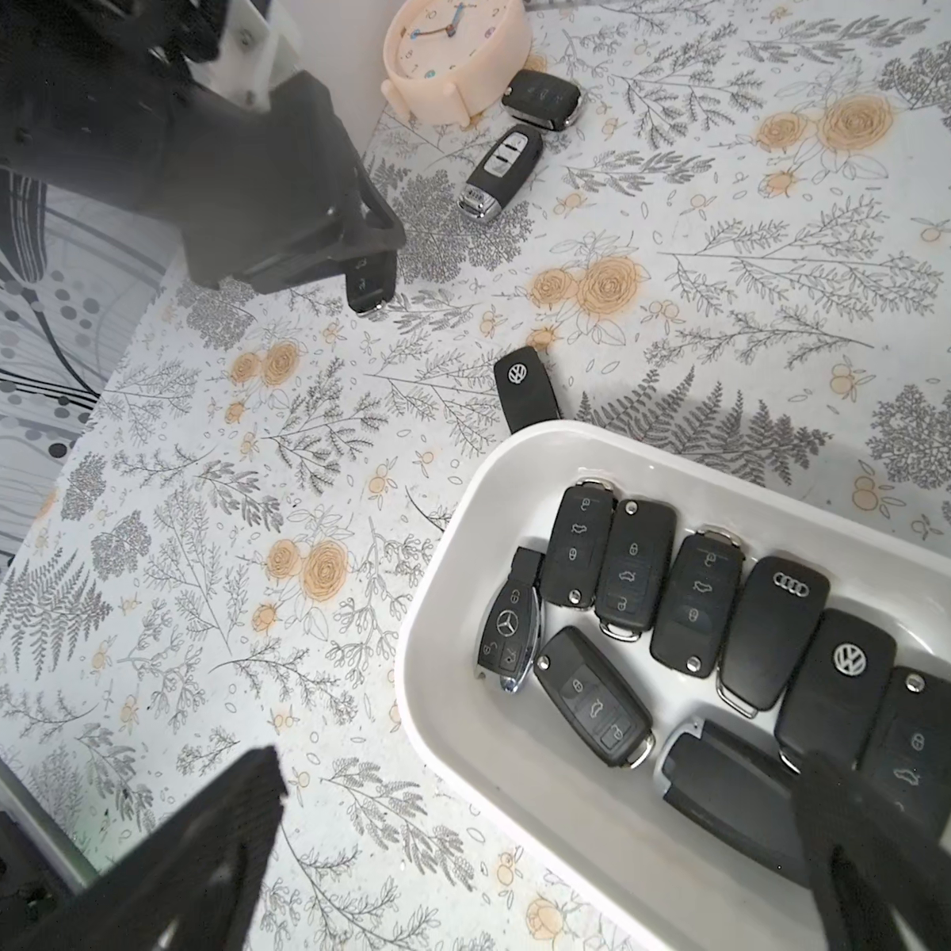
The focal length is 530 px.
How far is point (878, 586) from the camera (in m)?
0.235
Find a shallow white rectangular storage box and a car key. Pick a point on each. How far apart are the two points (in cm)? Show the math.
Shallow white rectangular storage box: pixel (583, 814), depth ≈ 25.5 cm
Car key: pixel (583, 685), depth ≈ 27.0 cm
Difference across the image ≈ 5.2 cm
Depth difference = 27.0 - 25.5 = 1.5 cm
Total distance = sqrt(difference across the image^2 + depth difference^2) = sqrt(5.2^2 + 1.5^2) = 5.4 cm
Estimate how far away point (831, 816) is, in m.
0.084
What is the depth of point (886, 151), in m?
0.315
